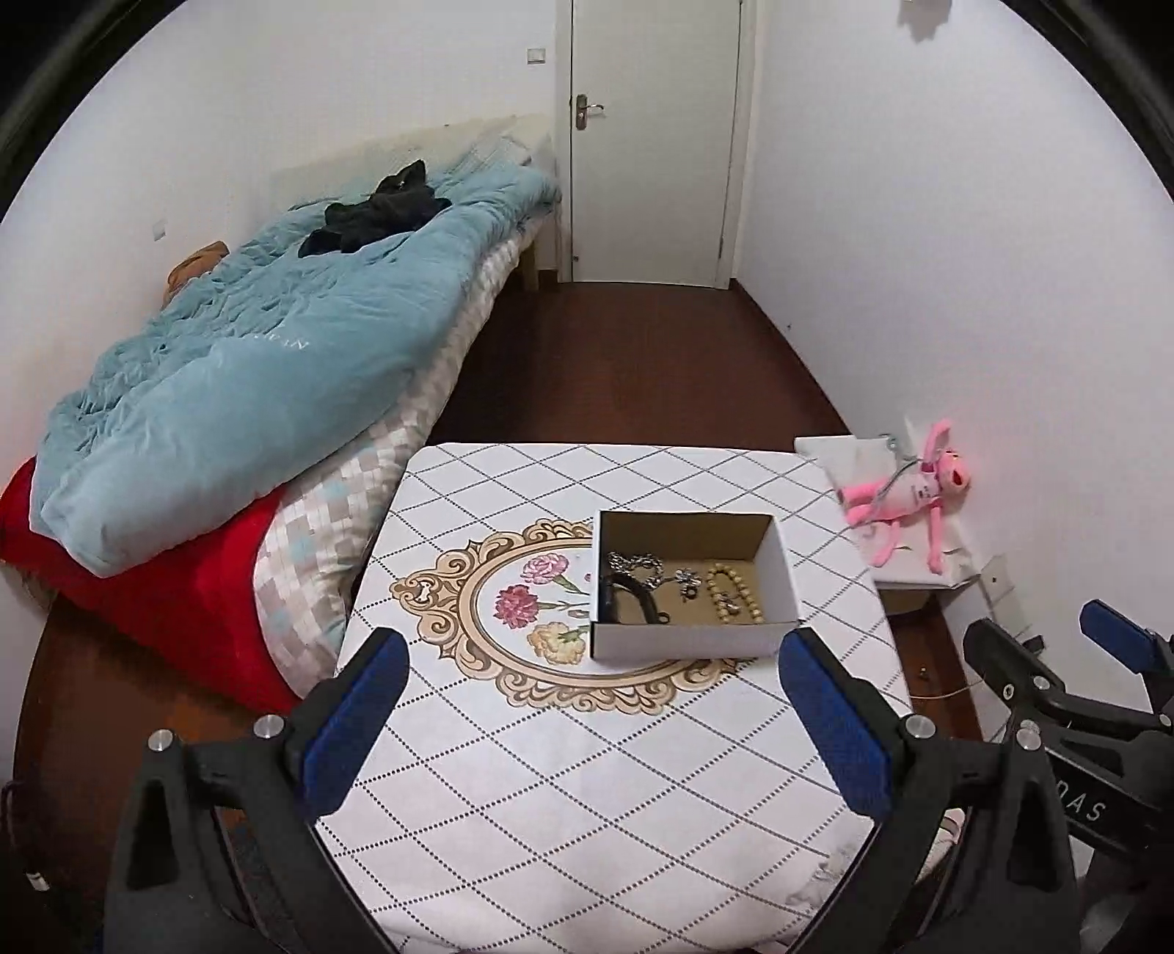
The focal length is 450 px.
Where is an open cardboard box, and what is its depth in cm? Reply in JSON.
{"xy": [690, 639], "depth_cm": 35.1}
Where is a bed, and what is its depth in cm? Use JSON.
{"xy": [243, 375], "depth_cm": 41.0}
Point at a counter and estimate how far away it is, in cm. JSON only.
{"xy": [558, 793], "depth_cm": 29.9}
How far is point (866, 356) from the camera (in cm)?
107.5
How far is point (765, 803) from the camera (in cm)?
28.6
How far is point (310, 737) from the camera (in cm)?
6.2
